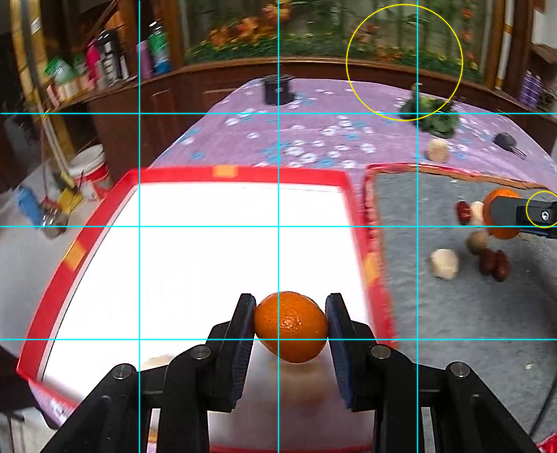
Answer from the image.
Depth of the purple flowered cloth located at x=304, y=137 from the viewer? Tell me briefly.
16.4 inches.
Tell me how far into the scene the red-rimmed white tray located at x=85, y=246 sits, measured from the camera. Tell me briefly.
It's 8.5 inches away.
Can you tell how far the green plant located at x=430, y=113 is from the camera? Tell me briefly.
Approximately 16.4 inches.
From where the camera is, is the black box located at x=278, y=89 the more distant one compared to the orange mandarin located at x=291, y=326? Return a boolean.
true
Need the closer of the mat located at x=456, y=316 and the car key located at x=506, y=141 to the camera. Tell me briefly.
Going with the mat.
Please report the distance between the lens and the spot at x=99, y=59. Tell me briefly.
Maybe 48.3 inches.
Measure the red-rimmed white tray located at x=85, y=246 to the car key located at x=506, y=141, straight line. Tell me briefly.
28.9 inches or so.
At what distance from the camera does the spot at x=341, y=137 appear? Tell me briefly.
That's 16.3 inches.
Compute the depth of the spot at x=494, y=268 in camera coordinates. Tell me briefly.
Close to 7.5 inches.
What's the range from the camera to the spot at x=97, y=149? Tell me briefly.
Approximately 60.5 inches.
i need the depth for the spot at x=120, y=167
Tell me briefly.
Roughly 60.6 inches from the viewpoint.
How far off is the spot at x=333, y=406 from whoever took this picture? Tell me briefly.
The camera is 5.3 inches from the spot at x=333, y=406.
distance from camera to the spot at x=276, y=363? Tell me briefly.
Estimated at 6.1 inches.
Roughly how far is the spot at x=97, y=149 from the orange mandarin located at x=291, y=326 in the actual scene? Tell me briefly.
Somewhere around 79.5 inches.
